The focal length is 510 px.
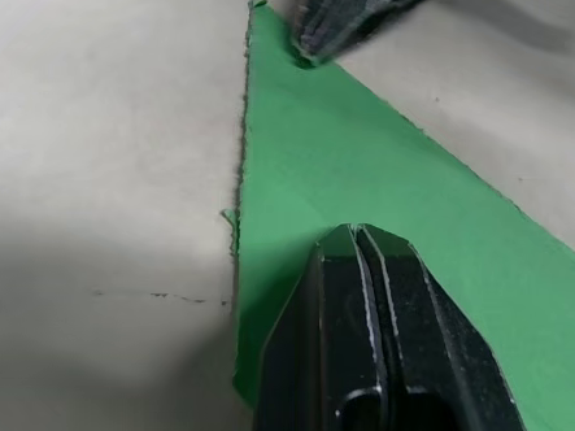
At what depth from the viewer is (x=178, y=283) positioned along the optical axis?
9.2cm

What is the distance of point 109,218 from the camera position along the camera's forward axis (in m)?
0.097

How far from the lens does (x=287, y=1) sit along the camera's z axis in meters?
0.127

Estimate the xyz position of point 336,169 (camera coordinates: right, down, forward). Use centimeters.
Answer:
(1.0, -1.0, 10.7)

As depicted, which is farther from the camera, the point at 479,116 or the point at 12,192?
the point at 479,116

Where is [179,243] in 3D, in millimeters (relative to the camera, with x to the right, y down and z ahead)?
(-20, 5, 97)

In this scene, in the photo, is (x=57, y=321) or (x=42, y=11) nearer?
(x=57, y=321)

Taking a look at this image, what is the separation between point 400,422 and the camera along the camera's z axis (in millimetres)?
60

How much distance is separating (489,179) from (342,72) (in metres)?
0.044

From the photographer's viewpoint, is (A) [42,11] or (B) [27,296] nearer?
(B) [27,296]

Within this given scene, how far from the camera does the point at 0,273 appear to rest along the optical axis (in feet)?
0.286

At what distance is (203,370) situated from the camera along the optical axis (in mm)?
87

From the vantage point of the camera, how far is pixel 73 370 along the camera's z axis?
8.3cm

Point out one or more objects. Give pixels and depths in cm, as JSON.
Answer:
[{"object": "green paper", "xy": [483, 288], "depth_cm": 10.2}]

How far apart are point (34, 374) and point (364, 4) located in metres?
0.094

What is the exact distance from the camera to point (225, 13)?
122 mm

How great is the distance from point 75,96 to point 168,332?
0.054 meters

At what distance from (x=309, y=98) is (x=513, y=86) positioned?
6.0 cm
